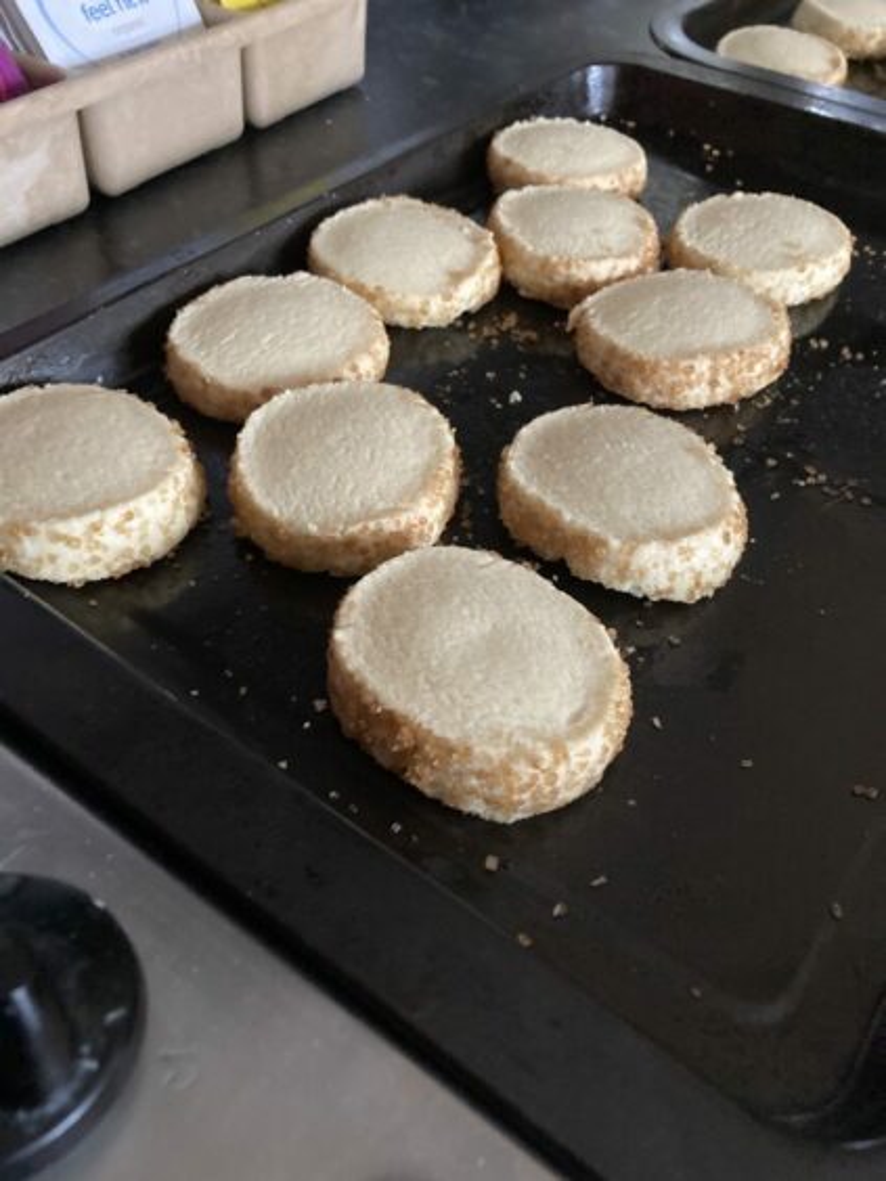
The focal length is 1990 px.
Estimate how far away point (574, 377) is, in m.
0.43
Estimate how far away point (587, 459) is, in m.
0.39
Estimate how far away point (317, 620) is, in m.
0.36
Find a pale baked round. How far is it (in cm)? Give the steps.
Position in the image: (478, 683)
Endpoints: (340, 608), (614, 754)
Span in pixels = sqrt((614 - 340)**2 + (754 - 608)**2) = 310 px
Actual span ~ 5.2 cm
Distance from the camera = focal length * actual span / span in pixels = 1990 * 5.2 / 310 = 33.4 cm
